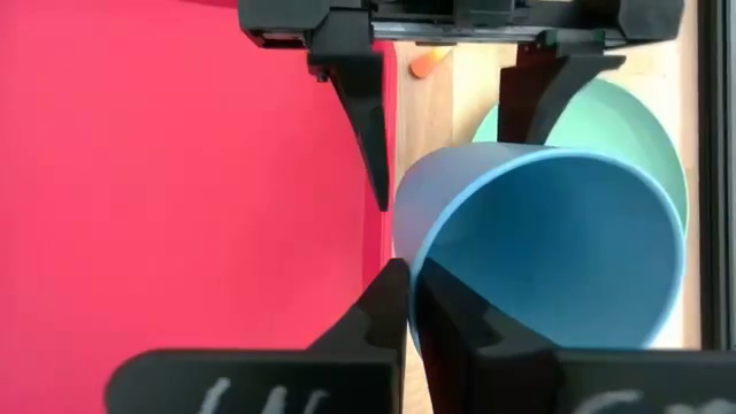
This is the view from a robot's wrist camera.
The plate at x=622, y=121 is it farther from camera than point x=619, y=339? yes
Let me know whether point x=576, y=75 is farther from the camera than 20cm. no
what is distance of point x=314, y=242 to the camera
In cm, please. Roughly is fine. ~32cm
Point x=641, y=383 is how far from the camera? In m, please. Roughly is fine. ~0.04m
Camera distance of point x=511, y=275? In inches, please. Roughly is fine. ~6in
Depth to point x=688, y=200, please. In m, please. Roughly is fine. ~0.40m
